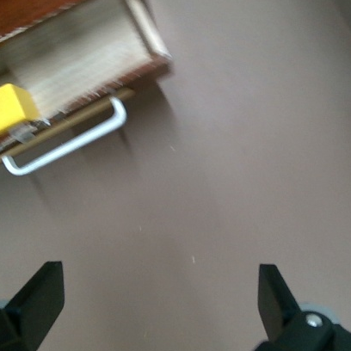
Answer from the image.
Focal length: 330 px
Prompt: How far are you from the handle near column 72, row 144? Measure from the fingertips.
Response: ~29.9 cm.

